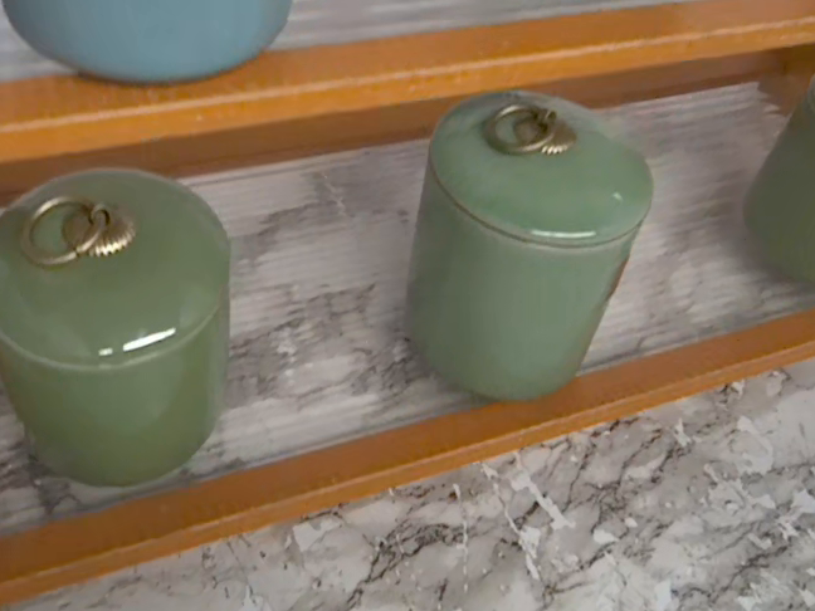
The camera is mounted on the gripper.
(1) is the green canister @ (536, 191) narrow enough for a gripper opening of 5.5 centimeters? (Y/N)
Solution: N.
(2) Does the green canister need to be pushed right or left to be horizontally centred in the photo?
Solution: Left.
